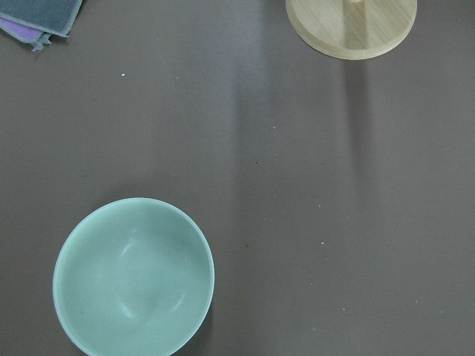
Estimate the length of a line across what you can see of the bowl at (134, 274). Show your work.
Physical size ≈ 13.5 cm
Edges: (53, 277), (214, 277)
Size in pixels = 214 - 53 = 161 px
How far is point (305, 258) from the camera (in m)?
0.34
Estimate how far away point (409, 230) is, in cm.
34.3
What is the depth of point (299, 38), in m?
0.40
